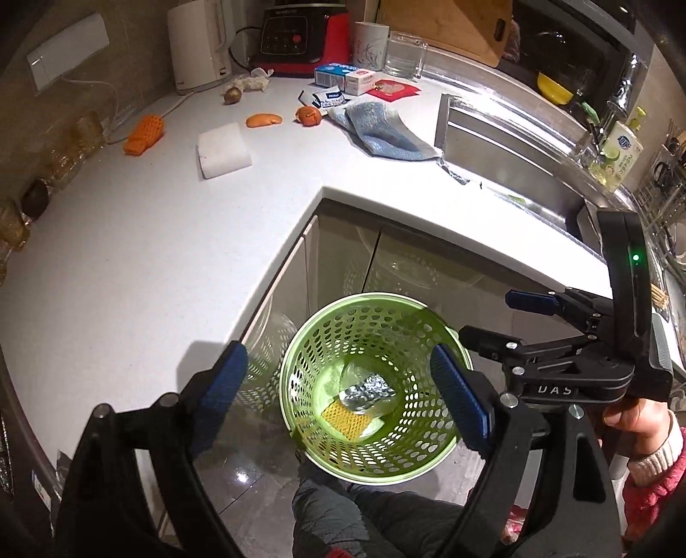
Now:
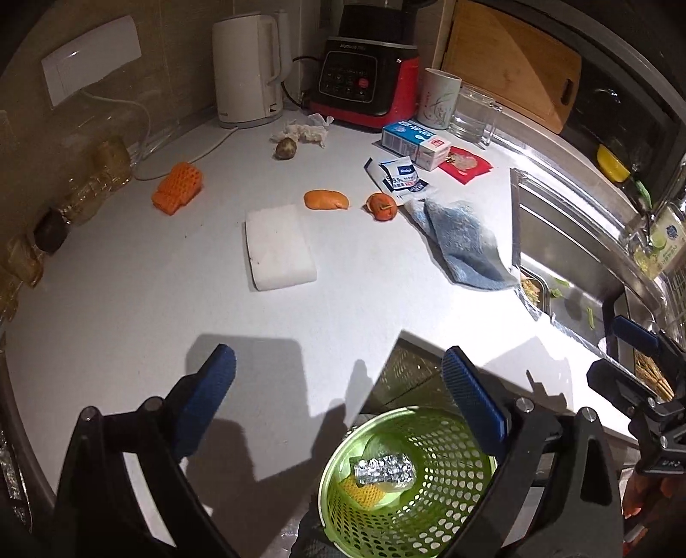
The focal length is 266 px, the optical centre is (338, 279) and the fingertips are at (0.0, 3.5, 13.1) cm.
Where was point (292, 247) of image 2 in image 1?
[233, 146]
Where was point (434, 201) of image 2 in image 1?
[351, 105]
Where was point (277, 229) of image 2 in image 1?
[221, 138]
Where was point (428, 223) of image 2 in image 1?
[347, 121]
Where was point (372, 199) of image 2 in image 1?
[299, 111]
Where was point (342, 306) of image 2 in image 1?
[272, 177]
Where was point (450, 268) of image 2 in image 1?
[367, 146]
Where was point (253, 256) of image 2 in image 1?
[201, 154]
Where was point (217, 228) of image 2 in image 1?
[176, 152]
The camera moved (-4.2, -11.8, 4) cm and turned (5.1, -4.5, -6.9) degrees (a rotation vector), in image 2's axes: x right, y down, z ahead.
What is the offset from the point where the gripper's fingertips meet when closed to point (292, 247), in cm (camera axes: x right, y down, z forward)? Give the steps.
Same point in image 1: (233, 146)
Lens distortion: too large to triangulate
Estimated depth ≈ 25.4 cm
Right of the camera = (x - centre x) × depth / focal length = (292 - 338) × 25.4 / 266 = -4.4 cm
Down from the camera = (y - centre y) × depth / focal length = (247 - 279) × 25.4 / 266 = -3.1 cm
From the fingertips = (right, down, depth) - fingertips = (-4.4, -3.1, 25.4) - (0.0, 3.5, 13.1) = (-4.4, -6.6, 12.3) cm
Would the fingertips close on that exact spot? no
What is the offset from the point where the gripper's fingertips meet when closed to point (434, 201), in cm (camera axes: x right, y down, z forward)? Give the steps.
Same point in image 1: (351, 105)
Lens distortion: too large to triangulate
Estimated depth ≈ 29.5 cm
Right of the camera ≈ 11.5 cm
Down from the camera ≈ -9.4 cm
From the fingertips = (right, down, depth) - fingertips = (11.5, -9.4, 29.5) - (0.0, 3.5, 13.1) = (11.5, -12.9, 16.4) cm
Would the fingertips close on that exact spot? no
